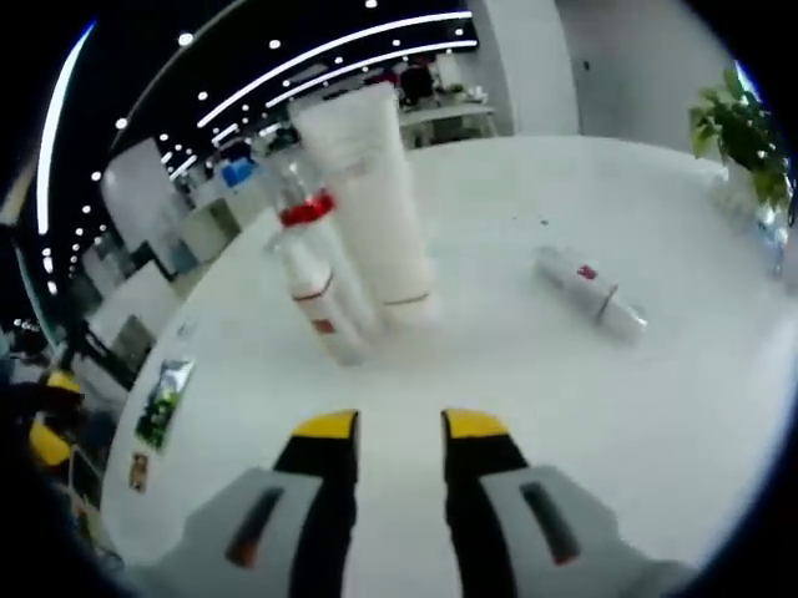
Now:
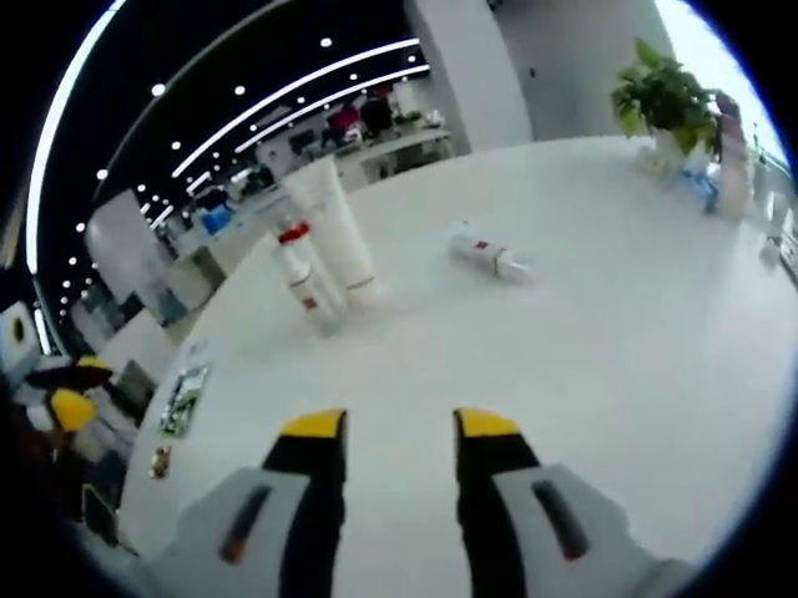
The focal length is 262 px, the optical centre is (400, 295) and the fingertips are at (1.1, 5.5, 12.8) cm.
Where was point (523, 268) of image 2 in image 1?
[642, 322]
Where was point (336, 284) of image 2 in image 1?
[369, 297]
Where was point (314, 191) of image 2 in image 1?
[351, 141]
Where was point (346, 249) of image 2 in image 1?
[397, 242]
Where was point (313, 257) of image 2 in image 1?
[337, 252]
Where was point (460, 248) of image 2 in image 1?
[553, 268]
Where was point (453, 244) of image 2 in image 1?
[540, 259]
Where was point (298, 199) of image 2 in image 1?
[319, 154]
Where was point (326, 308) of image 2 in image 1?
[350, 332]
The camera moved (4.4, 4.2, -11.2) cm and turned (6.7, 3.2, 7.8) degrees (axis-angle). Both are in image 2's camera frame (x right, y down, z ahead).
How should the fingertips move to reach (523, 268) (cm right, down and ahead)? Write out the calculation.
Match in image 1: (642, 322)
Lens distortion: too large to triangulate
Depth by eye ≈ 25.8 cm
Right of the camera ≈ 13.2 cm
Down from the camera ≈ -3.0 cm
From the fingertips = (right, down, depth) - fingertips = (13.2, -3.0, 25.8) - (1.1, 5.5, 12.8) = (12.1, -8.5, 13.0) cm
Would closing now pinch that exact spot? no
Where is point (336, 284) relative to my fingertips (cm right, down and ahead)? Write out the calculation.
Match in image 1: (369, 297)
Lens distortion: small
With the camera's turn undone = (369, 297) rotated by (-6.7, -3.2, -7.8) degrees = (356, 333)
Disparity in y = 333 - 284 = 49 px
Pixels from centre = 333 - 295 = 38 px
Depth = (focal length * move down - pixels from centre * move ahead) / disparity = (262 * 4.2 - 38 * (-11.2)) / 49 = (1100.4 - (-425.6)) / 49 = 1526 / 49 = 31.1 cm
Right of the camera ≈ -7.8 cm
Down from the camera ≈ -1.4 cm
From the fingertips = (right, down, depth) - fingertips = (-7.8, -1.4, 31.1) - (1.1, 5.5, 12.8) = (-8.9, -6.9, 18.3) cm
Would closing now pinch that exact spot? no
